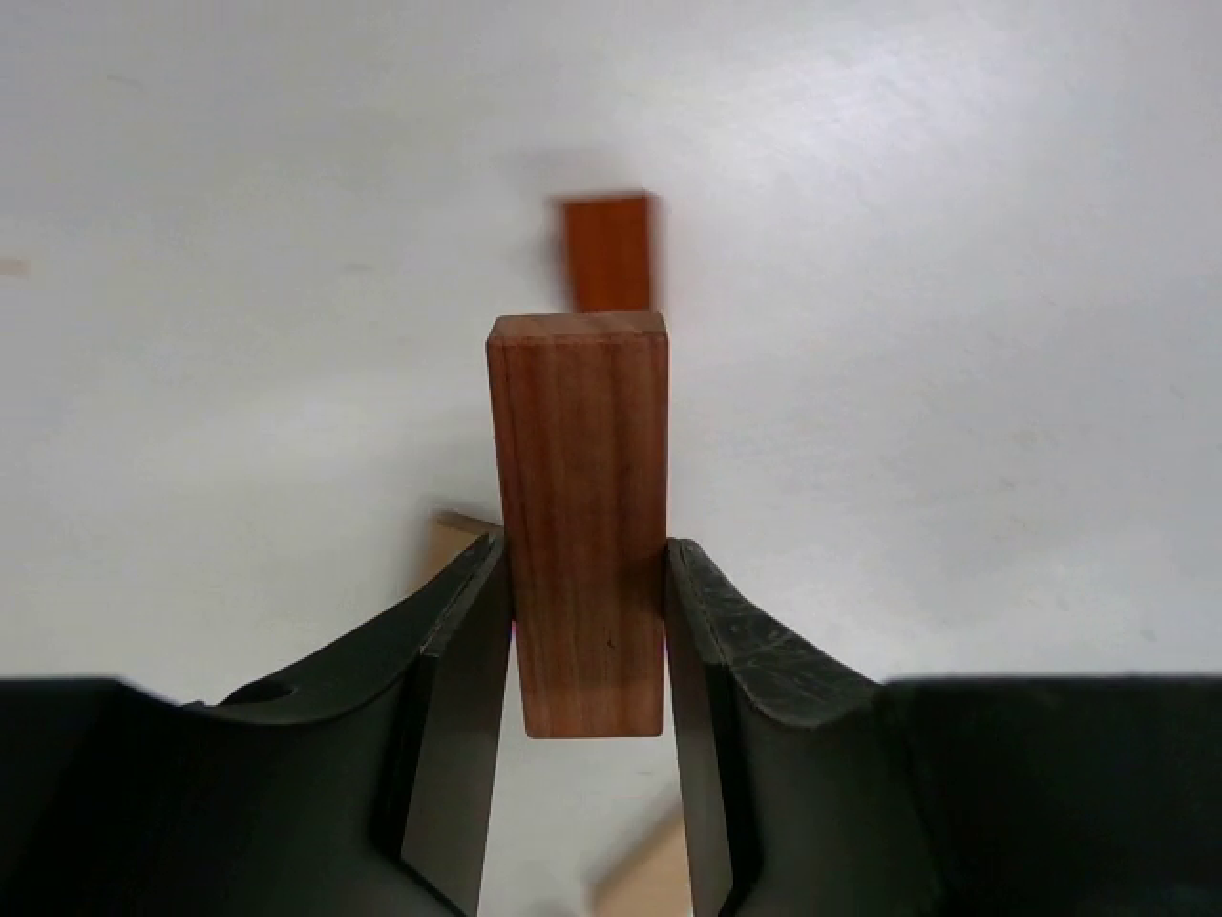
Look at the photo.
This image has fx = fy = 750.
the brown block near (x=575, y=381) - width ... 29 mm
